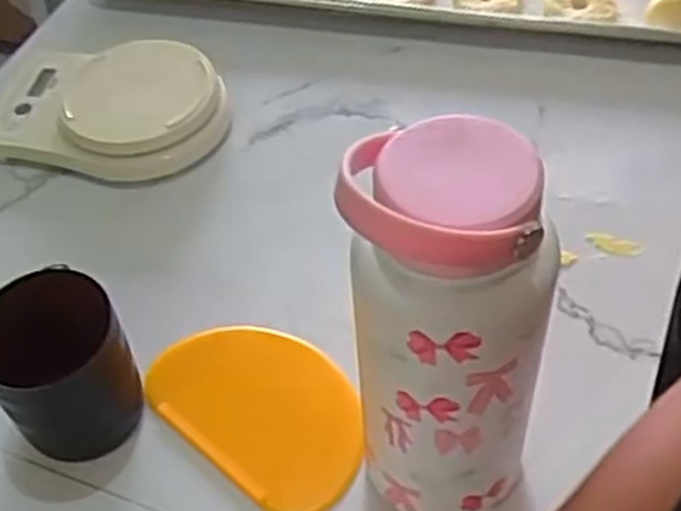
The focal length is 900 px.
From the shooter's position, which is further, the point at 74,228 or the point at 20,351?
the point at 74,228

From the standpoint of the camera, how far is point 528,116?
2.391 ft

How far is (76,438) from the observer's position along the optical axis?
1.727 feet

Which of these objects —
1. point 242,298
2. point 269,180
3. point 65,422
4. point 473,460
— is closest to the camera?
point 473,460

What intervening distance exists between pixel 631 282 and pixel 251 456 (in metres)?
0.28

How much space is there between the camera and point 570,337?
59.0 centimetres

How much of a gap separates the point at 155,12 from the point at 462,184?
1.860 ft

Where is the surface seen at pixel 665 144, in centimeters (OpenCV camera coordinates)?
(24.6, -8.4, 70.2)

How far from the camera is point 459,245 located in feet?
1.08

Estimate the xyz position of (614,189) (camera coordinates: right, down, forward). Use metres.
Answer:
(0.200, -0.048, 0.671)

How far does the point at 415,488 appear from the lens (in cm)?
48.2

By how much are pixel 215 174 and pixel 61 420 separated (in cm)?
25.3

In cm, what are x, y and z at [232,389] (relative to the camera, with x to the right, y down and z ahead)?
(-6.8, 8.5, 56.6)

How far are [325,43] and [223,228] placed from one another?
23.9 cm

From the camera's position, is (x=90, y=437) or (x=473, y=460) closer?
(x=473, y=460)

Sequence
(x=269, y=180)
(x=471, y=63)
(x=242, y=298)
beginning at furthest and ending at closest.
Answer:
(x=471, y=63) > (x=269, y=180) > (x=242, y=298)

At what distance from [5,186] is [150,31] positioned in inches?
8.12

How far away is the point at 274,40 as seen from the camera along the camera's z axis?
2.664 feet

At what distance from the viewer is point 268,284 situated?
2.068 feet

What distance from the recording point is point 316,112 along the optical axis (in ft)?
2.44

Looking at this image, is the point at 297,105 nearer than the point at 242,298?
No

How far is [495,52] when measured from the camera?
781 mm

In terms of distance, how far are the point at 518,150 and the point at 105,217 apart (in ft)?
1.37
